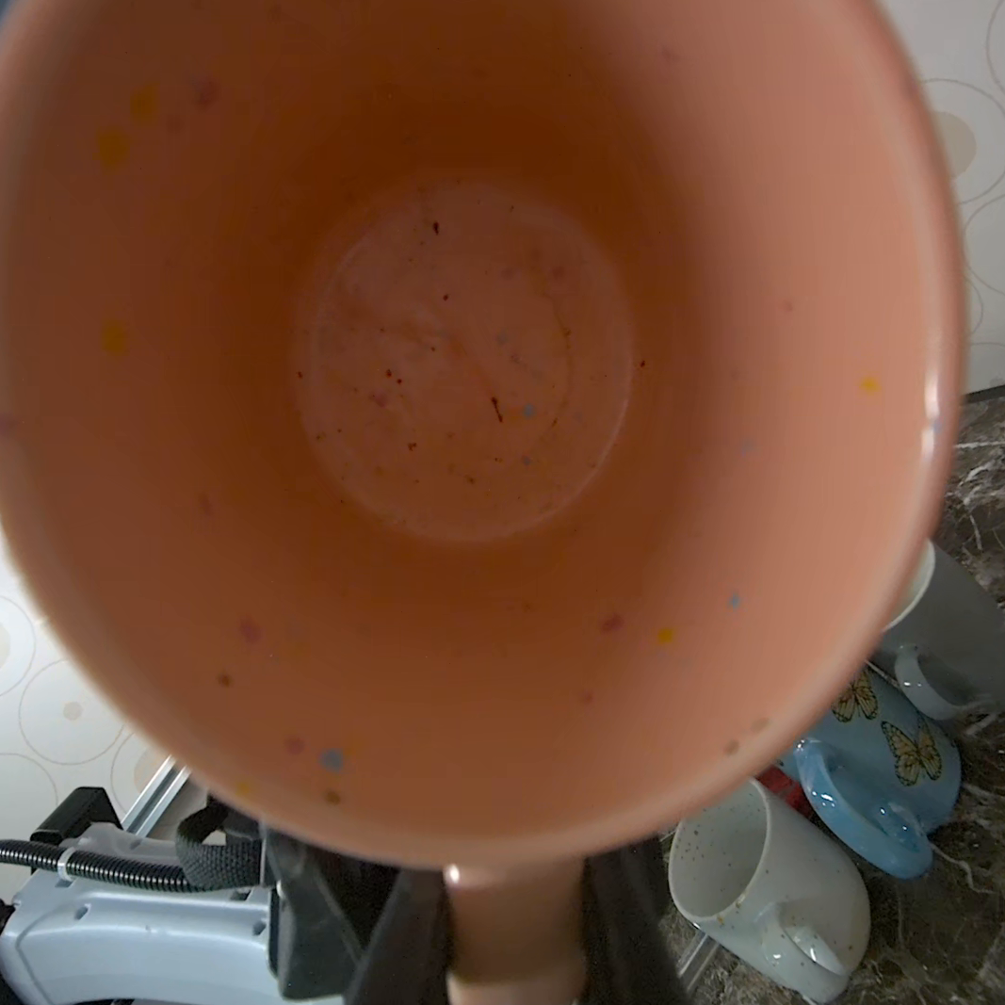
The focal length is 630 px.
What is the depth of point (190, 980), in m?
0.275
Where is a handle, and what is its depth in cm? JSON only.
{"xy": [514, 944], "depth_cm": 6.7}
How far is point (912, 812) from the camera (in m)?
0.377
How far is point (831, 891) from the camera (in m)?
0.372
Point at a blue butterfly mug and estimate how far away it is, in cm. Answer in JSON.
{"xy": [882, 774], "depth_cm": 37.4}
